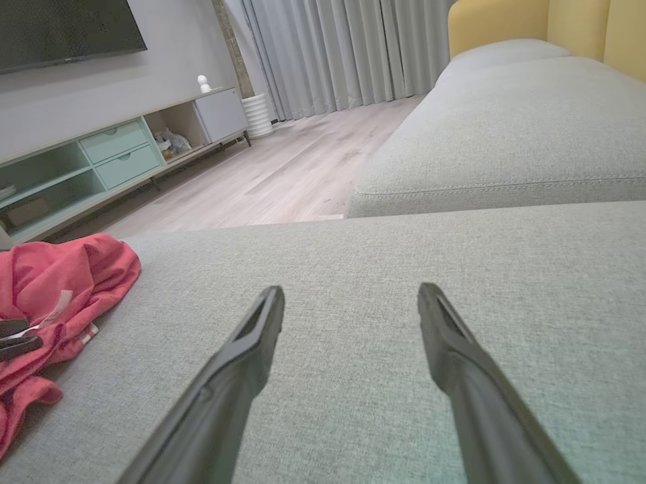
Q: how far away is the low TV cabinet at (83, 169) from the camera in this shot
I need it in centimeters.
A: Maybe 186.4 cm.
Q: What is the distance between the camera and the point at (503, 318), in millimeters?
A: 168 mm.
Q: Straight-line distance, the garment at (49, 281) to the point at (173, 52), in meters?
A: Around 3.036 m.
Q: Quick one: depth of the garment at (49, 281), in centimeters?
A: Close to 28.4 cm.
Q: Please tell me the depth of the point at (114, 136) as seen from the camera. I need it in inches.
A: The point at (114, 136) sits about 78.3 in away.
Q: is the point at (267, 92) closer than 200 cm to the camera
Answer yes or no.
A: No.
